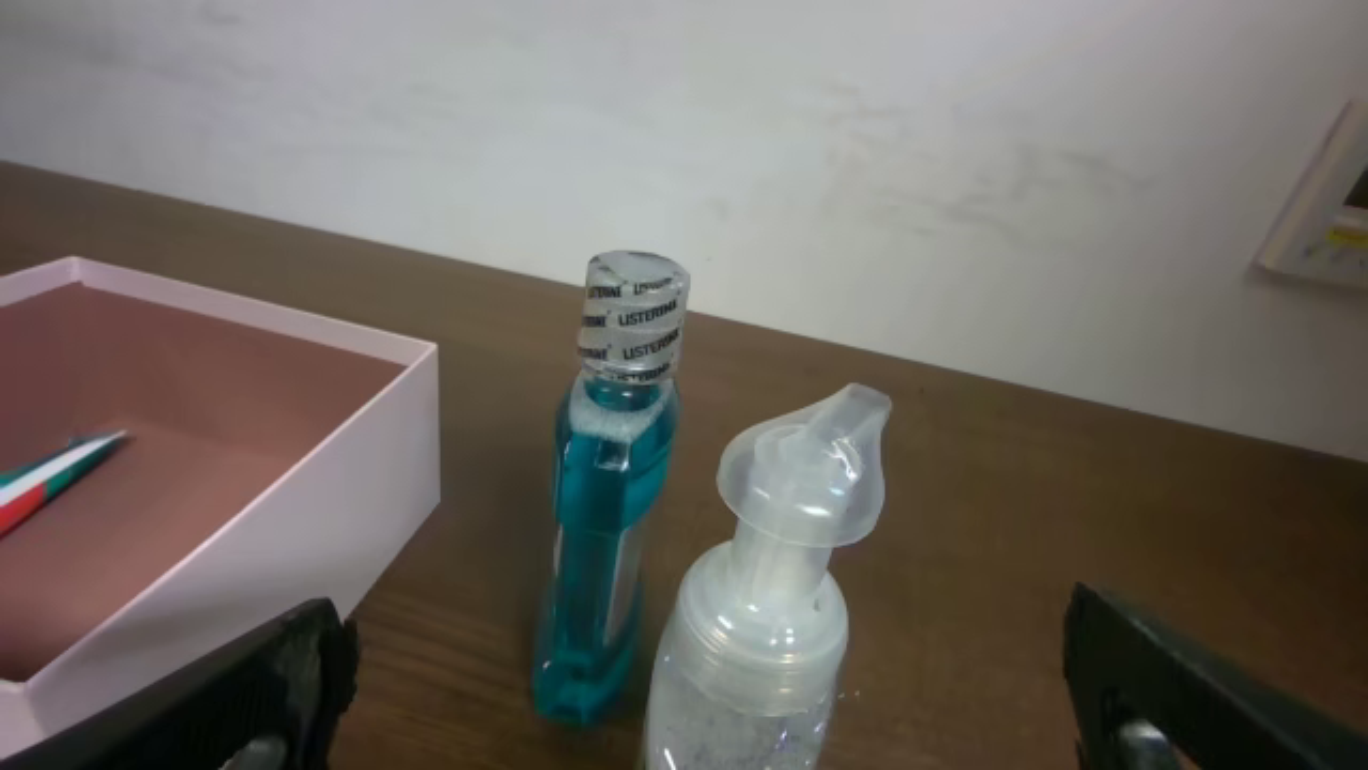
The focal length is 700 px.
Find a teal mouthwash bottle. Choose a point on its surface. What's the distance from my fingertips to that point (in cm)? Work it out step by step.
Where the fingertips would meet: at (676, 637), depth ~ 9.5 cm
Teal mouthwash bottle: at (610, 514), depth ~ 21.1 cm
Ahead = object depth - fingertip depth = 21.1 - 9.5 = 11.6 cm
Right of the fingertips ~ -2.0 cm
Down from the fingertips ~ 0.5 cm
Distance = sqrt(ahead**2 + right**2 + down**2) = sqrt(11.6**2 + (-2.0)**2 + 0.5**2) = 11.8 cm
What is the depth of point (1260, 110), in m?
0.478
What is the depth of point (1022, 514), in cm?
43.6
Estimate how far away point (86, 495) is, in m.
0.325
